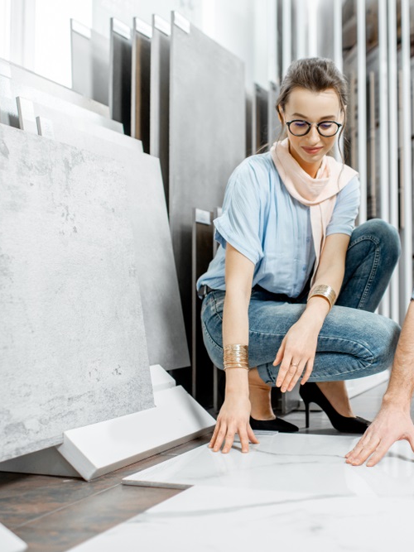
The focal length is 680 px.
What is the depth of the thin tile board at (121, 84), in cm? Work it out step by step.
Edges: (124, 24), (124, 133)
True size ≈ 32.0 cm
Apparent size = 133 − 24 = 109 px
Distance = focal length × true size / apparent size = 680 × 32.0 / 109 = 199.6 cm
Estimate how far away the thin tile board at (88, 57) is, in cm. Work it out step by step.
Edges: (71, 19), (106, 105)
True size ≈ 28.0 cm
Apparent size = √((106 − 71)² + (105 − 19)²) = 93 px
Distance = focal length × true size / apparent size = 680 × 28.0 / 93 = 204.7 cm
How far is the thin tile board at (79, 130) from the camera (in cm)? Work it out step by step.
Edges: (37, 126), (141, 143)
True size ≈ 25.9 cm
Apparent size = √((141 − 37)² + (143 − 126)²) = 105 px
Distance = focal length × true size / apparent size = 680 × 25.9 / 105 = 167.7 cm
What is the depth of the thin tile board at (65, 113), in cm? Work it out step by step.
Edges: (19, 123), (121, 124)
True size ≈ 25.7 cm
Apparent size = √((121 − 19)² + (124 − 123)²) = 102 px
Distance = focal length × true size / apparent size = 680 × 25.7 / 102 = 171.3 cm
